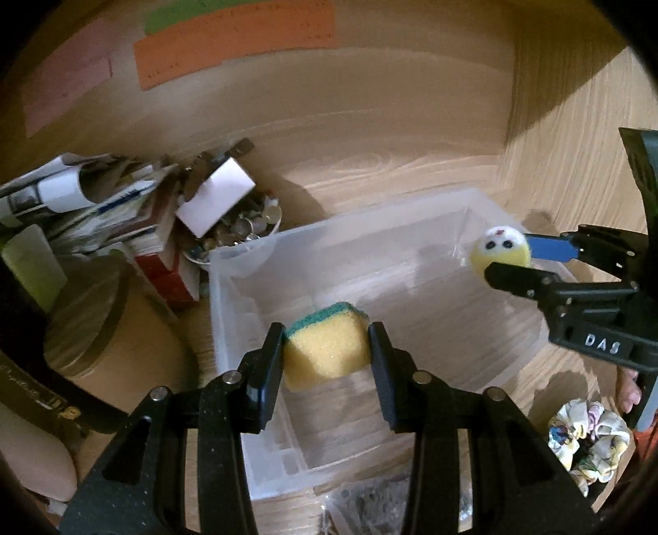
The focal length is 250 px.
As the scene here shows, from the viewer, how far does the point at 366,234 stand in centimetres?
21.0

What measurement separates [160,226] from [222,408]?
0.166m

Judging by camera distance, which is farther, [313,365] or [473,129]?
[473,129]

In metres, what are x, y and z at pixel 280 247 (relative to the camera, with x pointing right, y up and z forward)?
(-0.036, 0.014, 0.187)

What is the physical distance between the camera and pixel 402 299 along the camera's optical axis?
22.4cm

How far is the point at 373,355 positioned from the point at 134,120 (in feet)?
0.964

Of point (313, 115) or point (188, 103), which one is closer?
point (188, 103)

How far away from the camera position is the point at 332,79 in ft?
0.704

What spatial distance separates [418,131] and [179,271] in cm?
32.6

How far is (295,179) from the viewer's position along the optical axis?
0.286 meters

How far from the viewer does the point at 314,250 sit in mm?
201

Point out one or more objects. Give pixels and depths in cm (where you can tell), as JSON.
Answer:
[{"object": "clear plastic bin", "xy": [230, 264]}, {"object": "floral scrunchie", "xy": [588, 440]}, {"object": "round box", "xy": [82, 325]}, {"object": "ball", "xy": [499, 249], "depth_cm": 13.9}, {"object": "white box", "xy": [213, 198], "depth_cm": 19.4}]

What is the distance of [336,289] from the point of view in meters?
0.236

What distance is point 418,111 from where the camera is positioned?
0.265 metres

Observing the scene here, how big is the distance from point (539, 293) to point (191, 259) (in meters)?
0.262

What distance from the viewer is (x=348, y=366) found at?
0.104 m

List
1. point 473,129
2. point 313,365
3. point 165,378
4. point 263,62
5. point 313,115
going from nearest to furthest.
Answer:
point 313,365, point 165,378, point 263,62, point 313,115, point 473,129

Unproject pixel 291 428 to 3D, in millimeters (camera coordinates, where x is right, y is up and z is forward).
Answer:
(-25, -113, 148)
